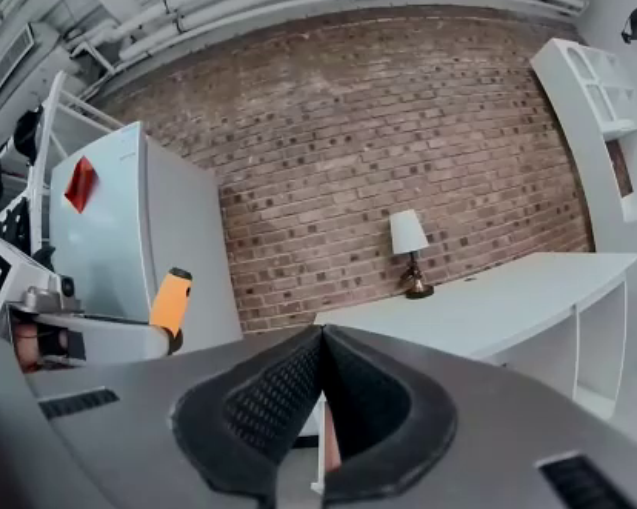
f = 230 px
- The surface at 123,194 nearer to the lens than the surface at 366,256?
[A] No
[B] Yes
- B
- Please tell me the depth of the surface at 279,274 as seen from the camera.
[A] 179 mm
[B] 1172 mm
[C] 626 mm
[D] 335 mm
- B
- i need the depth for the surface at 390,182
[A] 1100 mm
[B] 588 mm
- A
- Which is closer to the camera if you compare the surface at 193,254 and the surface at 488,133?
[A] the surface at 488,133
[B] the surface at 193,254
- B
